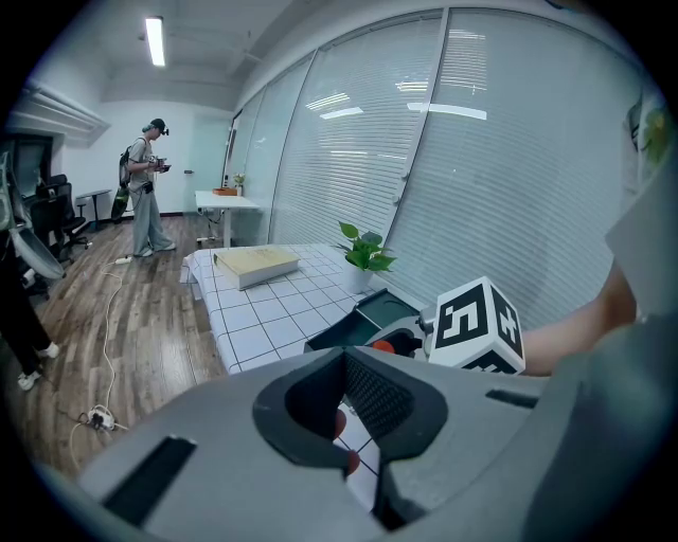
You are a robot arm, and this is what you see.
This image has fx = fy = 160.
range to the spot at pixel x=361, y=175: 0.699 m
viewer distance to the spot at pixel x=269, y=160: 1.272 m
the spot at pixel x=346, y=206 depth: 0.787 m
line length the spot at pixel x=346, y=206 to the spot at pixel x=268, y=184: 0.992 m
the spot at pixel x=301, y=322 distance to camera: 0.338 m
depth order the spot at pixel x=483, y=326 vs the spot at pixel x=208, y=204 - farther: the spot at pixel x=208, y=204
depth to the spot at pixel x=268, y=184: 1.308 m
